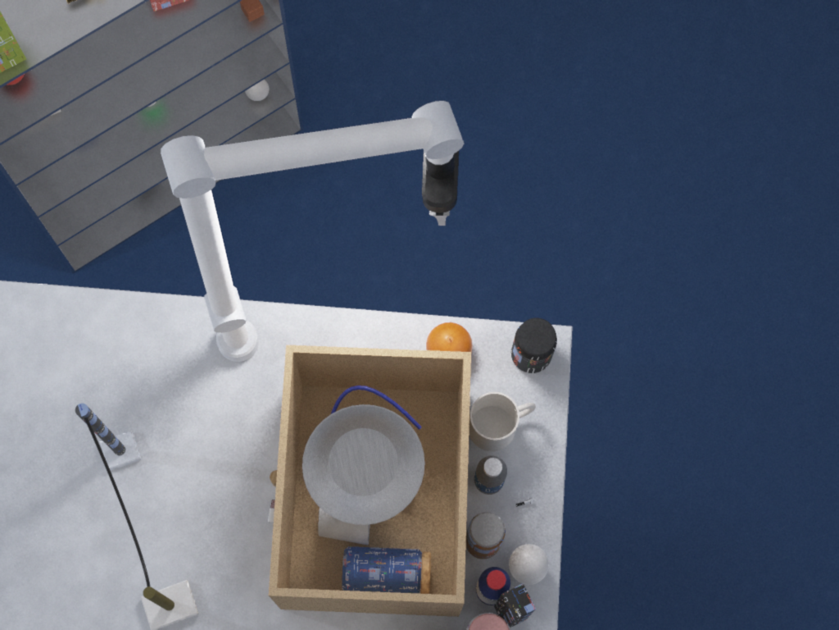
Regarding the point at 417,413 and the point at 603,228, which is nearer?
the point at 417,413

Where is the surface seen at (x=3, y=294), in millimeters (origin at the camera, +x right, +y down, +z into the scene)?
(-748, -36, 2495)

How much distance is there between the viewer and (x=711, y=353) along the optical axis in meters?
3.299

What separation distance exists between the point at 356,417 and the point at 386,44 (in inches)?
61.07

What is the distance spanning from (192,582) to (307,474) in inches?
11.94

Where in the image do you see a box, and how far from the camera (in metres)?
(514,605), 2.150 metres

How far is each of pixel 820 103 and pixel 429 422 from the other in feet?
5.343

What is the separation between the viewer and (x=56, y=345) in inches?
97.13

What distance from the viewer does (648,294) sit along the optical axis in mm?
3342

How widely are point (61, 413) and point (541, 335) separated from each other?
850mm

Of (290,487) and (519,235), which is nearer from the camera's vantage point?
(290,487)

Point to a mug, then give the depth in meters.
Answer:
(496,420), 2.430 meters

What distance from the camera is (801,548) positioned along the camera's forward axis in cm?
316.3

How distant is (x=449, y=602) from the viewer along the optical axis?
6.965 feet

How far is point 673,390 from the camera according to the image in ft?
10.731

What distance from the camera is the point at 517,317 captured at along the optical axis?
332.1cm

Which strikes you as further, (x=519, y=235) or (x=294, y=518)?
(x=519, y=235)

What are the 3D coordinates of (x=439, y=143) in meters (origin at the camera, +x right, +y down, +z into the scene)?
(0.027, -0.230, 1.861)

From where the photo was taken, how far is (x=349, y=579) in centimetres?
227.4
